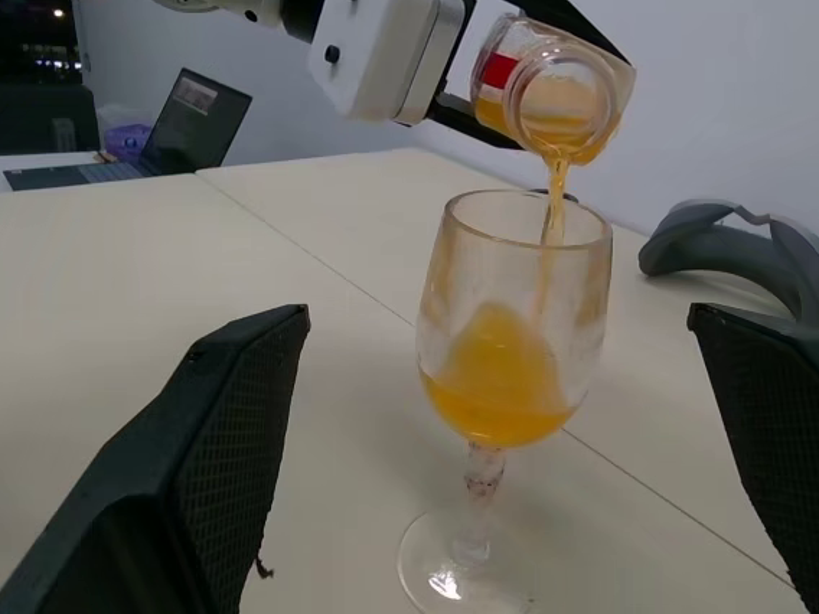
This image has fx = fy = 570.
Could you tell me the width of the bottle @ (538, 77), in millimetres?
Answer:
Around 53 mm across.
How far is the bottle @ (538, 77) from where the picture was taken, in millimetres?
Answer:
Approximately 183 mm.
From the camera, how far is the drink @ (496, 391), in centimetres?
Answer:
About 20.0 cm.
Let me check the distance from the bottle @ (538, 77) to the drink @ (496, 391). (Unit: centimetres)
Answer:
Approximately 10.7 cm.
